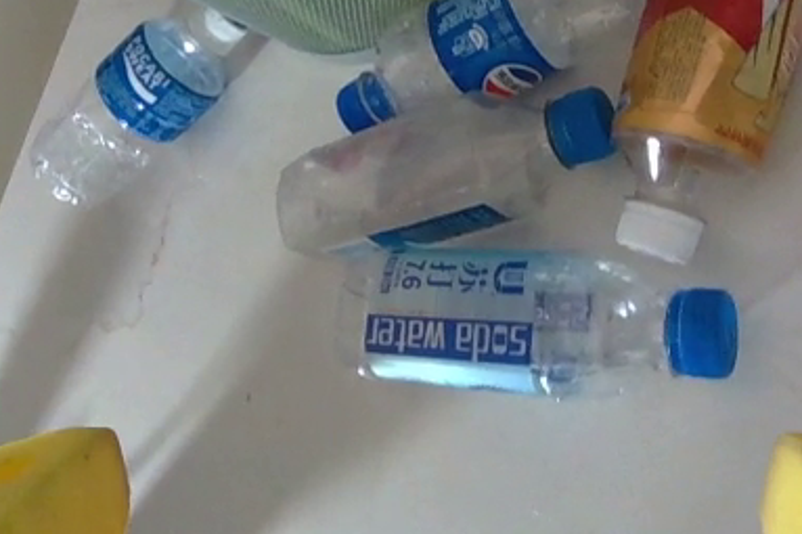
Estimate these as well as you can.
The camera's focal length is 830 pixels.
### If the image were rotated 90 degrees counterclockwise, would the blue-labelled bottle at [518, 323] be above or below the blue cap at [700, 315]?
below

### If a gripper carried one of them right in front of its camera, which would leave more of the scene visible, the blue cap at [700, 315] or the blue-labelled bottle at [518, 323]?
the blue cap

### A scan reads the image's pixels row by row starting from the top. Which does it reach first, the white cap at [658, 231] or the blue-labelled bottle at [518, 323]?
the white cap

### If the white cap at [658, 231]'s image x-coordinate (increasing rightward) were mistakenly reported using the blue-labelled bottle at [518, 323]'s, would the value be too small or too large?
too small

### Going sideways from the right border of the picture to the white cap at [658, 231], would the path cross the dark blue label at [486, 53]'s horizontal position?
no

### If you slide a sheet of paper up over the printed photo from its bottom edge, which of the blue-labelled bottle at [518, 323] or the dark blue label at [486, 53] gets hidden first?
the blue-labelled bottle

